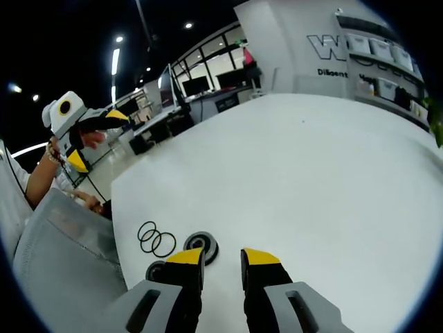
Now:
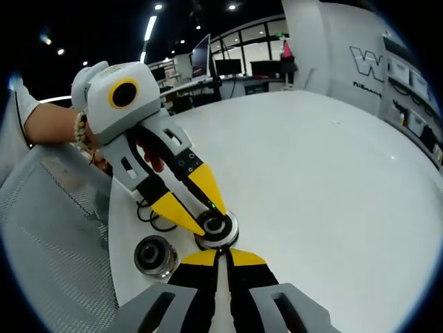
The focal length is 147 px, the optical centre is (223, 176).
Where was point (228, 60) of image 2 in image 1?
[195, 79]
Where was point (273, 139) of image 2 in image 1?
[243, 156]
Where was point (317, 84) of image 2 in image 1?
[283, 83]
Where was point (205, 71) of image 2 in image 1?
[172, 101]
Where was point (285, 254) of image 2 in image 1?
hidden
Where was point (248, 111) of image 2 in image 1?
[218, 131]
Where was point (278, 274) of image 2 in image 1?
hidden
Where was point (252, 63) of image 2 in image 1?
[218, 76]
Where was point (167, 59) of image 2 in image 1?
[137, 89]
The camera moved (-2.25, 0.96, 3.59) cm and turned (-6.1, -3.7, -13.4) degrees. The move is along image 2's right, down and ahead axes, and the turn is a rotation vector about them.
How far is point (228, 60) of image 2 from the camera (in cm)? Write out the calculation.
In image 1: (195, 79)
Lens distortion: too large to triangulate
Depth: about 201.6 cm
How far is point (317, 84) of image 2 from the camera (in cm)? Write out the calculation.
In image 1: (283, 83)
Lens distortion: too large to triangulate
Depth: about 125.6 cm
